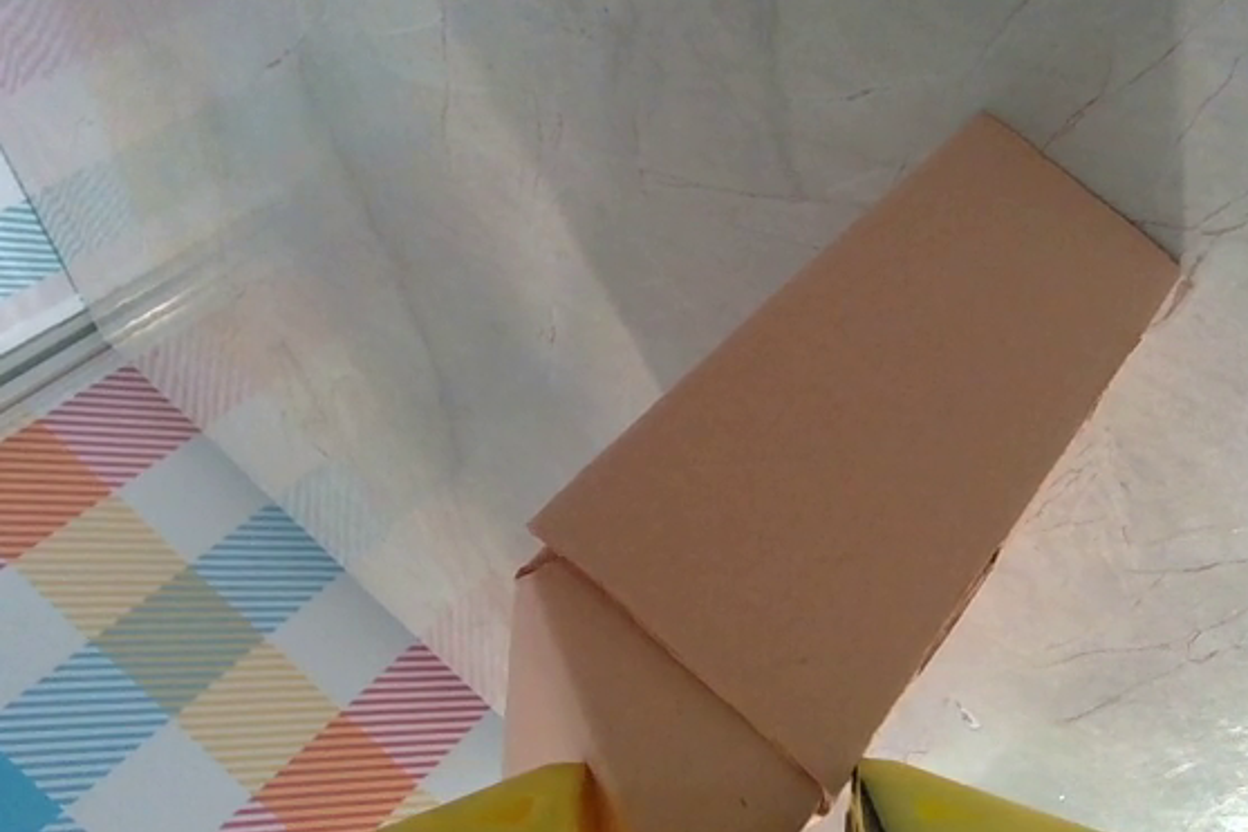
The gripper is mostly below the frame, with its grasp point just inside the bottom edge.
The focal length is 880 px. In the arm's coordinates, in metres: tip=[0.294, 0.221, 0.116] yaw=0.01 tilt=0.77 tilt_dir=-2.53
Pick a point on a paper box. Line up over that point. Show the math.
Paper box: pixel (753, 568)
Going straight down, the gripper lands at: (720, 808)
Error right in the image ≈ -0.009 m (measured parallel to the ground, though from here the point appears right of the landing spot)
Error up in the image ≈ 0.017 m
Image right, in the arm's axes = (cos(yaw), sin(yaw)) = (cos(0.01), sin(0.01)) = (1.000, 0.010)
Image up, in the arm's axes = (-sin(yaw), cos(yaw)) = (-0.010, 1.000)
Move = error right × image right + error up × image up = -0.009 × (1.000, 0.010) + 0.017 × (-0.010, 1.000) = (-0.009, 0.017) m
New position = tip + move = (0.294, 0.221) + (-0.009, 0.017) = (0.285, 0.238) m
Length of the move = √((-0.009)² + 0.017²) = 0.019 m
Already lined up (within 0.02 m)? 0.019 < 0.02, so yes
